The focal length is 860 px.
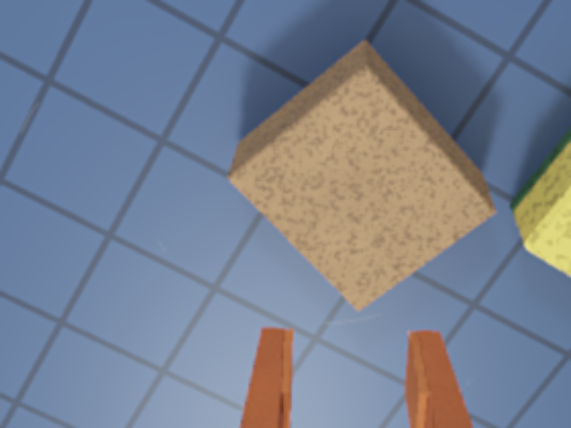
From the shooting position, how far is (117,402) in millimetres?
357

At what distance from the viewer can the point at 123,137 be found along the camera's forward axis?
304 millimetres

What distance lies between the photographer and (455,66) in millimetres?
284

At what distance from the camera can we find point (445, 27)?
0.278 m

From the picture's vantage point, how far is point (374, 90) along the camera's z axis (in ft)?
0.847

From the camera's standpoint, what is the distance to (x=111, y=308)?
33.7 cm

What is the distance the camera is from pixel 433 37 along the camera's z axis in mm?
280

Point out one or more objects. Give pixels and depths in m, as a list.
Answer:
- box [361, 178]: 0.272 m
